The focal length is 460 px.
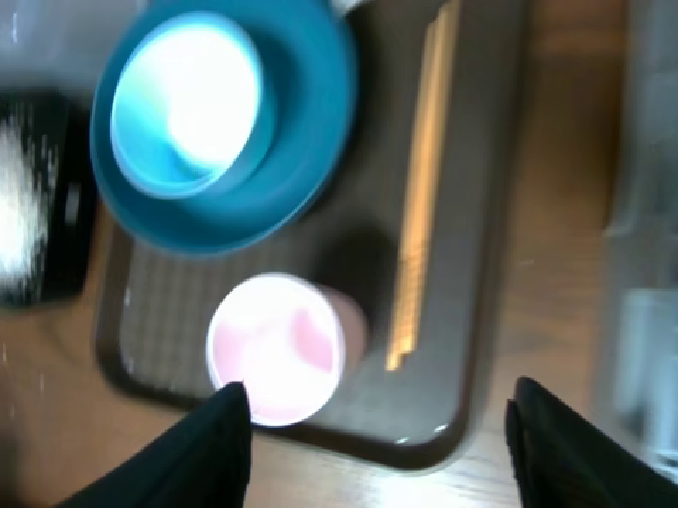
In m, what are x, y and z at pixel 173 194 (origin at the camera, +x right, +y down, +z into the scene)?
(-0.112, -0.041, 0.320)

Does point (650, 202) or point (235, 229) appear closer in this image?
point (650, 202)

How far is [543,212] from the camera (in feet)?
0.93

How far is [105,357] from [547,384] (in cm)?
33.4

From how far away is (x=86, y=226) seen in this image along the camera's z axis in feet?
1.30

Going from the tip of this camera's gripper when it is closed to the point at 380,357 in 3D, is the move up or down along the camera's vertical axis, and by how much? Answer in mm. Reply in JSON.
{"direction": "down", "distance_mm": 35}

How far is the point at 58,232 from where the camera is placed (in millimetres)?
376

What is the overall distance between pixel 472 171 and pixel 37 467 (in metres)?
0.43

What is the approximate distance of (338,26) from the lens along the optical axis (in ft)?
0.95

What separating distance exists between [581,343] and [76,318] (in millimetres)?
392

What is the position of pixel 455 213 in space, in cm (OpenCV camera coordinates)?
(7.8, -2.7, 29.9)

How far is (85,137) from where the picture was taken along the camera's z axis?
1.259 ft

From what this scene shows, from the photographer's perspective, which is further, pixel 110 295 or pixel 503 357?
pixel 110 295

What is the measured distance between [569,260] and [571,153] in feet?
0.23

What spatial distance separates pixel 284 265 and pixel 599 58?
0.25m

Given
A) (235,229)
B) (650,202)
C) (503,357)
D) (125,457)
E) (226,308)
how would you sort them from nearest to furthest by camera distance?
(650,202), (226,308), (503,357), (235,229), (125,457)

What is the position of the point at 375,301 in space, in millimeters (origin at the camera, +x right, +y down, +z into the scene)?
(25, 32, 313)

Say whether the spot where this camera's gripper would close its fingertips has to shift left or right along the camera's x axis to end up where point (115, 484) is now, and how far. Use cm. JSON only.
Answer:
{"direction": "left", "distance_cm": 3.8}

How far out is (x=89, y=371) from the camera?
0.39 m

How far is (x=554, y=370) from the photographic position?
0.894 feet

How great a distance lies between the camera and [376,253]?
1.034 feet

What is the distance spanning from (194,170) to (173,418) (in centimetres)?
19.2

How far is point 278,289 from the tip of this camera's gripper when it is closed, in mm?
156

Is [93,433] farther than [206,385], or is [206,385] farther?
[93,433]

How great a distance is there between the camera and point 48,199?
422 mm

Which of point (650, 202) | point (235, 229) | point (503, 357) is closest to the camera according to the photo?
point (650, 202)

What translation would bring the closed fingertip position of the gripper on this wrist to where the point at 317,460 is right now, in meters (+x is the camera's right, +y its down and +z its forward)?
(-0.021, 0.109, 0.224)
